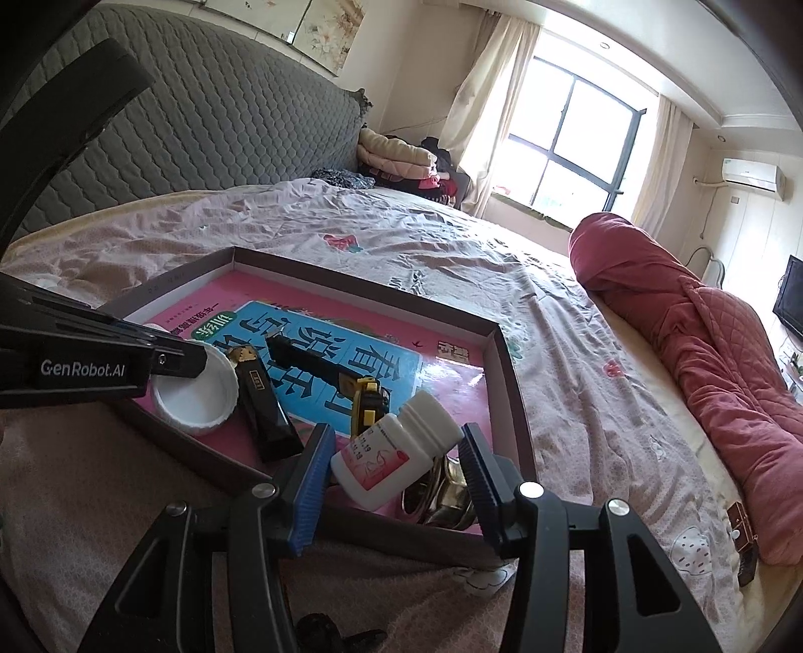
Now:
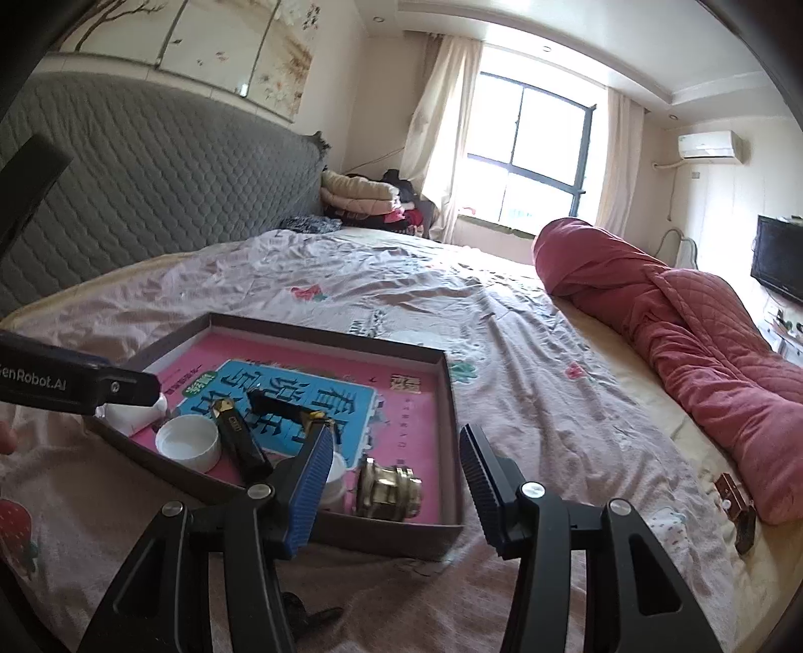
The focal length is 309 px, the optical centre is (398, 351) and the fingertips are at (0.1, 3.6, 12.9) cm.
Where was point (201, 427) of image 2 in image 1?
[217, 382]
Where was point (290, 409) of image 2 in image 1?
[324, 366]
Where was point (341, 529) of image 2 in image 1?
[382, 532]
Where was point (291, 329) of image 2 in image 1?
[326, 274]
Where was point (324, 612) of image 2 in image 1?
[360, 635]
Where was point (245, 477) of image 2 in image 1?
[262, 455]
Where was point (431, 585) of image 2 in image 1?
[493, 603]
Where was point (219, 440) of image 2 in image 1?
[237, 401]
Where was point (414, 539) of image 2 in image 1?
[464, 546]
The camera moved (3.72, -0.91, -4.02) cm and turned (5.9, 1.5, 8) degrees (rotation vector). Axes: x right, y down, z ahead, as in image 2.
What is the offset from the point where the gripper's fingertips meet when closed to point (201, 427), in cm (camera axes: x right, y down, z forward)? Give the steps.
In image 1: (217, 382)
Lens distortion: too large to triangulate
Estimated depth ≈ 18.4 cm
Right of the camera ≈ -14.1 cm
Down from the camera ≈ 5.5 cm
Offset = (right, down, depth) - fingertips = (-14.1, 5.5, 18.4) - (0.1, 3.6, 12.9) = (-14.2, 1.9, 5.5) cm
If I closed now, would that point be between the fingertips? no
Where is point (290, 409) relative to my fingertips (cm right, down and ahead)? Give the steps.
In image 1: (324, 366)
Lens distortion: too large to triangulate
Estimated depth ≈ 21.6 cm
Right of the camera ≈ -7.9 cm
Down from the camera ≈ 4.2 cm
Offset = (right, down, depth) - fingertips = (-7.9, 4.2, 21.6) - (0.1, 3.6, 12.9) = (-8.0, 0.6, 8.7) cm
If I closed now, would that point be between the fingertips? no
